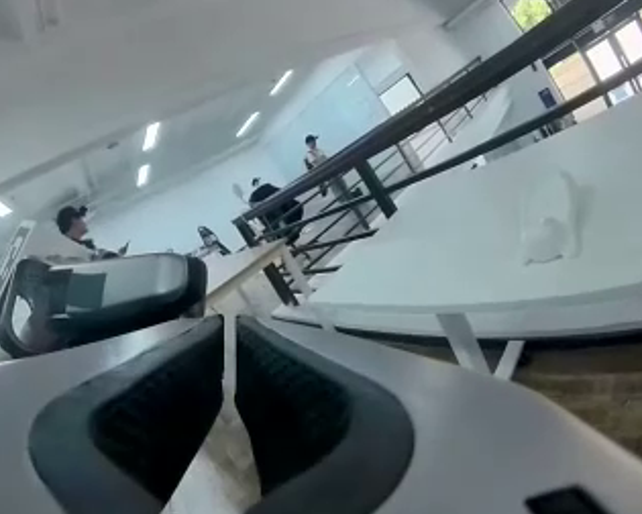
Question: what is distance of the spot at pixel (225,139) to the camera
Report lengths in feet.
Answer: About 18.9 feet.

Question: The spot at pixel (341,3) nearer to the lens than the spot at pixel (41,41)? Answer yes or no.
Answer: No.

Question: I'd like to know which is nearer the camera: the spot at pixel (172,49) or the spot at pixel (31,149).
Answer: The spot at pixel (31,149).

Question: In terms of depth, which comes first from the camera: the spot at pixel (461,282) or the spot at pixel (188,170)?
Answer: The spot at pixel (461,282).

